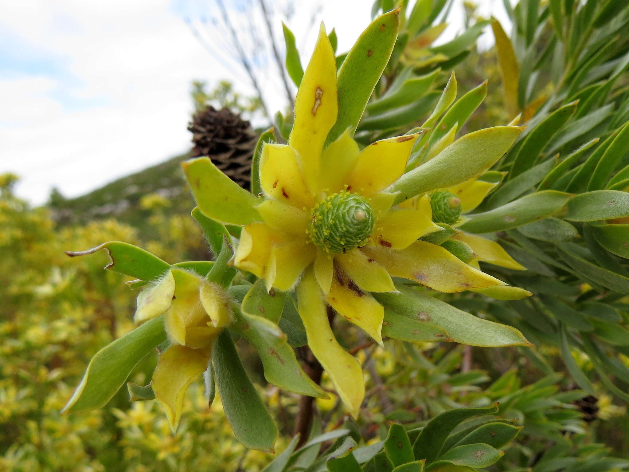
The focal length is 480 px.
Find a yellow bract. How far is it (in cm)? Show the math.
Pixel: (316, 109)
Endpoints: (310, 190), (322, 23)
Apparent span = √((322 − 310)² + (190 − 23)²) = 167 px
Actual span ≈ 4.4 cm
Depth = focal length × actual span ÷ apparent span = 480 × 4.4 ÷ 167 = 12.6 cm
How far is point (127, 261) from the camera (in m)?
0.13
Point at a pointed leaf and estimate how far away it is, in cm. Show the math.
Pixel: (450, 319)
Endpoints: (373, 294), (529, 344)
Apparent span = √((529 − 373)² + (344 − 294)²) = 164 px
Actual span ≈ 4.3 cm
Depth = focal length × actual span ÷ apparent span = 480 × 4.3 ÷ 164 = 12.6 cm
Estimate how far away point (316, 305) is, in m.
0.13
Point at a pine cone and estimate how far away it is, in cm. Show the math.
Pixel: (224, 142)
Endpoints: (200, 110), (250, 182)
Apparent span = √((250 − 200)² + (182 − 110)²) = 88 px
Actual span ≈ 3.8 cm
Depth = focal length × actual span ÷ apparent span = 480 × 3.8 ÷ 88 = 20.7 cm
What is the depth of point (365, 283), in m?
0.13
